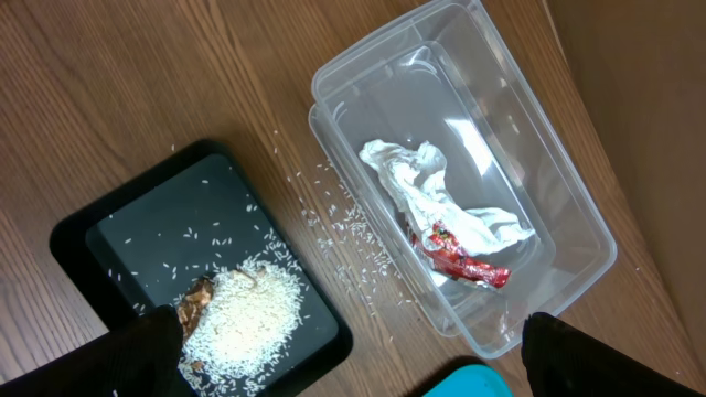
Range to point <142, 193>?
0.370 m
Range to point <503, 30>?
0.461 m
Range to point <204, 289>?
0.373 m
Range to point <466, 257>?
0.409 m
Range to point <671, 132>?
0.407 m
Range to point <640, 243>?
0.499 m
